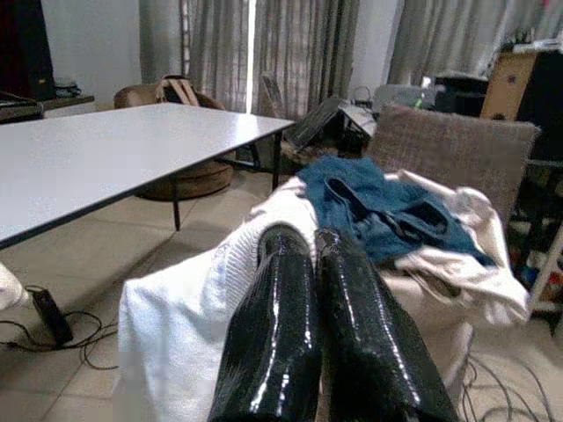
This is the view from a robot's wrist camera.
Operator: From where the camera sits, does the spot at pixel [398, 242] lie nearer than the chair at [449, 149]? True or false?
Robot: true
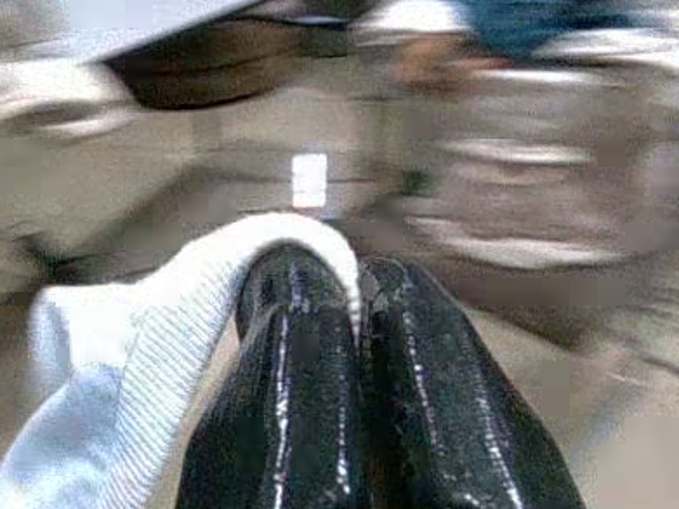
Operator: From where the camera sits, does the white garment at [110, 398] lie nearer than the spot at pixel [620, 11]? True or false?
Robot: true
